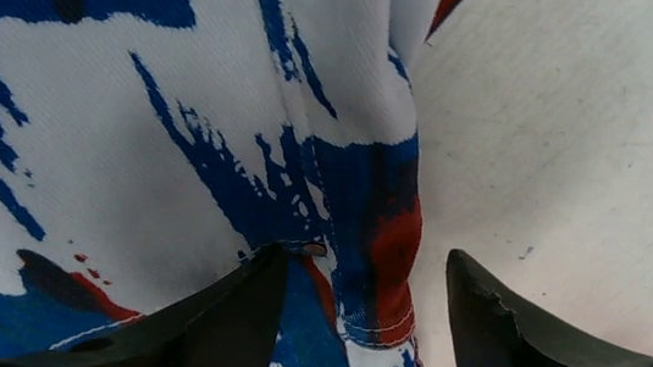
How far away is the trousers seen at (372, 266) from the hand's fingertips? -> around 2.2 cm
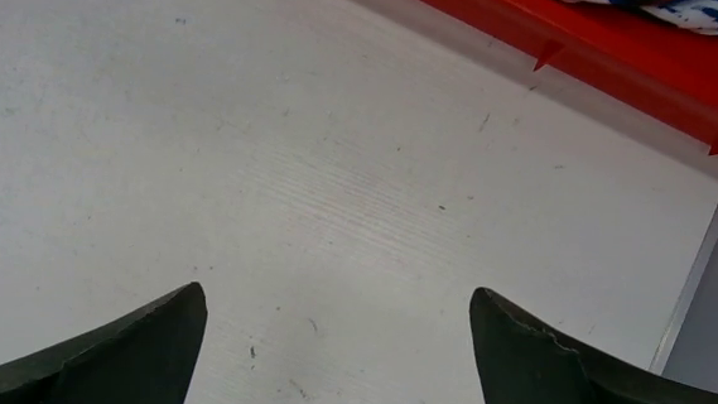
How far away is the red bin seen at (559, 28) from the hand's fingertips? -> around 24.0 cm
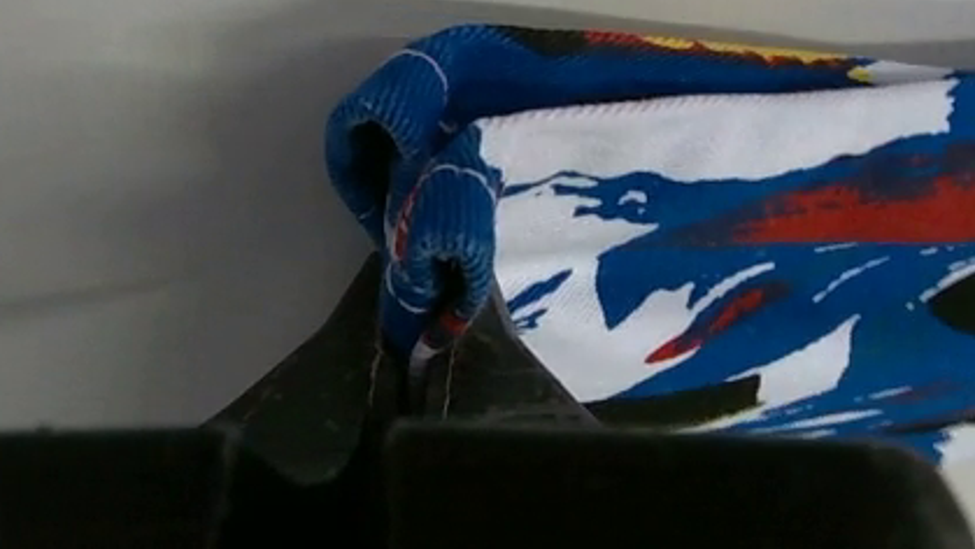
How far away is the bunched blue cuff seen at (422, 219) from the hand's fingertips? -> around 3.7 cm
